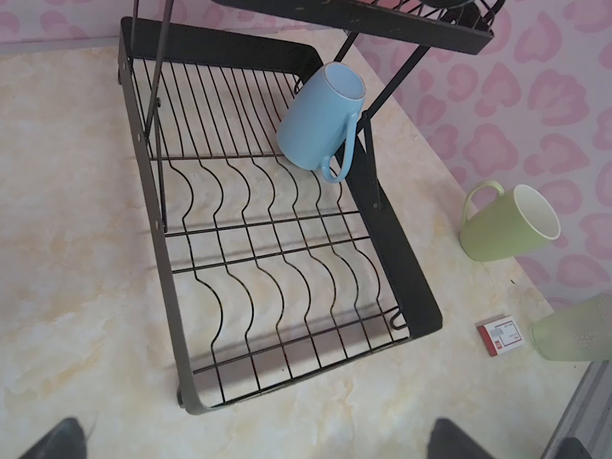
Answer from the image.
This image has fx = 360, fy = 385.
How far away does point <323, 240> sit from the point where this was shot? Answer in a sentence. From where the picture was taken, point <323, 240> is about 44.7 centimeters away.
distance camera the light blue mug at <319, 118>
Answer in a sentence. From where the picture was taken, the light blue mug at <319, 118> is about 42.5 centimeters away.
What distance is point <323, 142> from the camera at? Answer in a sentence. The distance from the camera to point <323, 142> is 44.5 centimeters.
